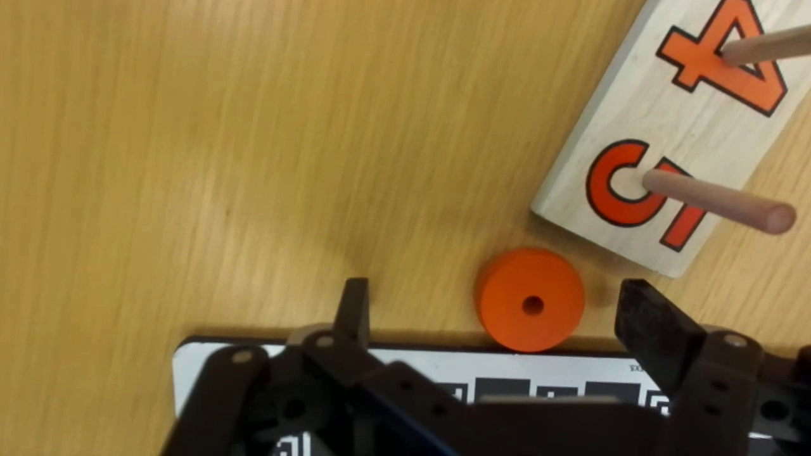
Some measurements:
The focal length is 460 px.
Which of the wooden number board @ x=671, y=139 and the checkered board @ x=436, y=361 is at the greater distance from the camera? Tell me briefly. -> Probably the checkered board.
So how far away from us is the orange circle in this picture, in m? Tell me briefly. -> Roughly 0.155 m.
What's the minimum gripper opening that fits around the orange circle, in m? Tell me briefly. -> Something like 0.038 m.
